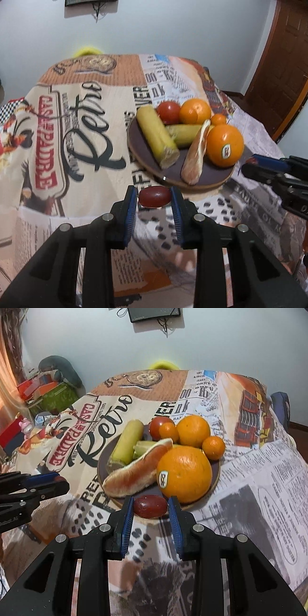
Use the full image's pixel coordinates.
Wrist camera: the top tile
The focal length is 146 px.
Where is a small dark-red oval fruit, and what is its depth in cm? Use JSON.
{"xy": [155, 196], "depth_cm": 11.3}
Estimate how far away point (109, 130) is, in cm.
24.9
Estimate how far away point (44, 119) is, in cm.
24.0
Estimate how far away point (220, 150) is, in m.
0.19
